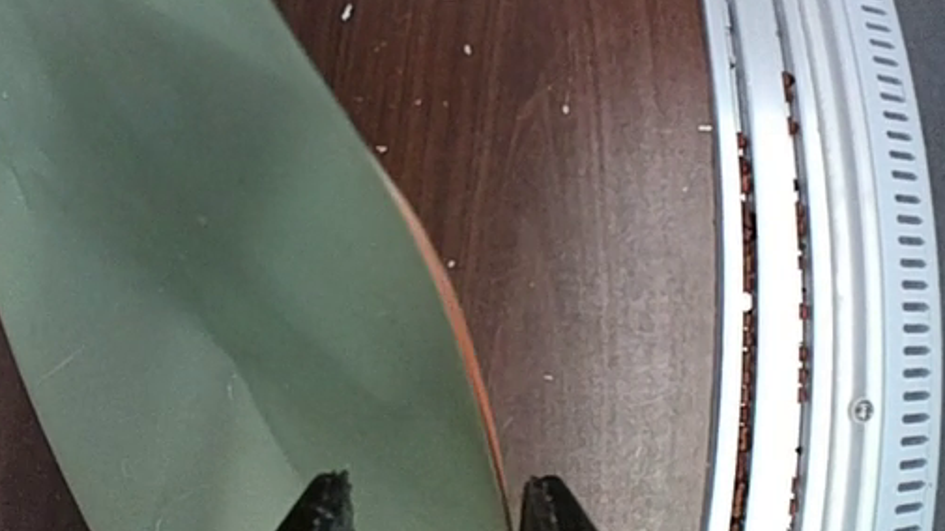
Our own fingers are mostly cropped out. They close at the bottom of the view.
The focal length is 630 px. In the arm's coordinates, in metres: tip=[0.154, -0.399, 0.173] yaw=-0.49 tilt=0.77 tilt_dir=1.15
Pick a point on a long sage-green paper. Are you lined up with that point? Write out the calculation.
Long sage-green paper: pixel (229, 330)
Spot straight below the gripper: (462, 440)
Gap right in the picture ≈ -0.106 m
Gap up in the picture ≈ 0.046 m
Picture right, in the arm's axes = (cos(yaw), sin(yaw)) = (cos(-0.49), sin(-0.49)) = (0.882, -0.471)
Picture up, in the arm's axes = (-sin(yaw), cos(yaw)) = (0.471, 0.882)
Move = gap right · picture right + gap up · picture up = -0.106 · (0.882, -0.471) + 0.046 · (0.471, 0.882) = (-0.072, 0.090) m
Goal = tip + move = (0.154, -0.399) + (-0.072, 0.090) = (0.082, -0.309) m
Distance to move = √((-0.072)² + 0.090²) = 0.115 m
Lined up (within 0.02 m)? 0.115 ≥ 0.02, so no
